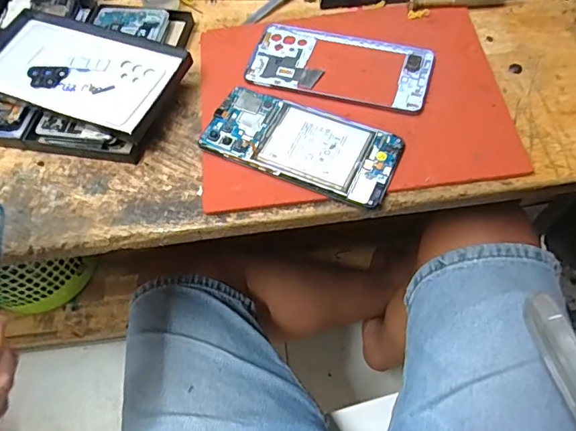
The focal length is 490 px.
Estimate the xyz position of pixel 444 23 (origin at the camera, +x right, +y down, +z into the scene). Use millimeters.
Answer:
(143, -176, 443)

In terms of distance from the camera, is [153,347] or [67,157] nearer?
[67,157]

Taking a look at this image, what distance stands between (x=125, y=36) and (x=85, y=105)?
91 mm

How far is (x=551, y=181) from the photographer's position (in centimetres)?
37.2

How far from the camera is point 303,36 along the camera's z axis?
45.1 cm

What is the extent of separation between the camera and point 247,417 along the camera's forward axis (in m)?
0.479

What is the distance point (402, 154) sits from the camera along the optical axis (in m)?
0.383

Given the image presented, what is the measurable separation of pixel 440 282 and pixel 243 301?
25.5 centimetres

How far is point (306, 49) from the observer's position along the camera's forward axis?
0.443m

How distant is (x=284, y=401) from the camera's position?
0.499 meters

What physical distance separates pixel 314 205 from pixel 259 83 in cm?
12.9

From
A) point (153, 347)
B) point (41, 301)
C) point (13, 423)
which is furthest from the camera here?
point (13, 423)

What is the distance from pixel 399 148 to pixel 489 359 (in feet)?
0.619

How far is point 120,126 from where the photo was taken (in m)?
0.392

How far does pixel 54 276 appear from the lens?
85.7cm

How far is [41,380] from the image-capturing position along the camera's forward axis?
1.001 meters

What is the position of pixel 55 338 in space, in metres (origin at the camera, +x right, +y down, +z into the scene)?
(-0.440, 0.235, 0.923)

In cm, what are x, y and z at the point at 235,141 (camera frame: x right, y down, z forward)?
(-4.3, -6.0, 39.4)

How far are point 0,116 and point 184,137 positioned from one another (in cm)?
16.4

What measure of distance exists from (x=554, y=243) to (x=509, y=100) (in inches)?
24.40

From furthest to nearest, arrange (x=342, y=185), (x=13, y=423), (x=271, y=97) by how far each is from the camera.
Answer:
(x=13, y=423)
(x=271, y=97)
(x=342, y=185)

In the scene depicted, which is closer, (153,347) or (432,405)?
(432,405)

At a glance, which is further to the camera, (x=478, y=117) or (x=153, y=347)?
(x=153, y=347)
